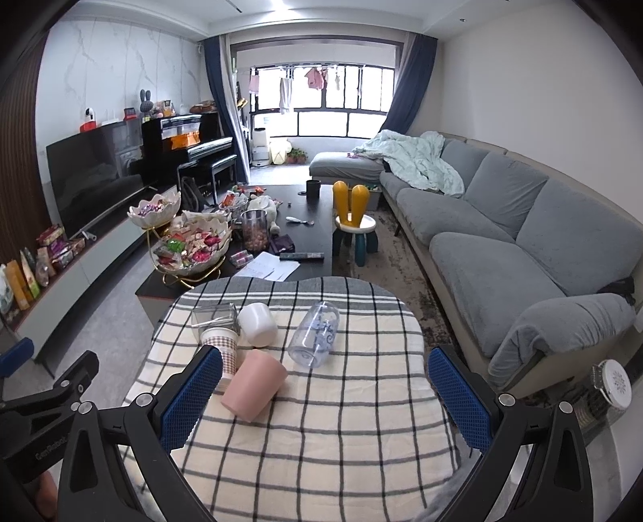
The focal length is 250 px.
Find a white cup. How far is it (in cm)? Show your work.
Location: (255, 318)
Opposite edges: (248, 304), (268, 345)
Size in the image = √((268 - 248)² + (345 - 304)²) = 46 px
Actual size ≈ 8.5 cm
Depth = focal length · actual size / size in the image = 250 · 8.5 / 46 = 46.2 cm
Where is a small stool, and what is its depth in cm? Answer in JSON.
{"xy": [367, 241], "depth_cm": 164.3}
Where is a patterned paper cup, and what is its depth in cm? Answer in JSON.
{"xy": [224, 339], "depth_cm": 39.6}
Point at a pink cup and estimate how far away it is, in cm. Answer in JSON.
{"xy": [255, 383], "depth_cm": 33.4}
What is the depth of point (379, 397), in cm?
37.7
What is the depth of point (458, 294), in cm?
85.4
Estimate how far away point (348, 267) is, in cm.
156.0
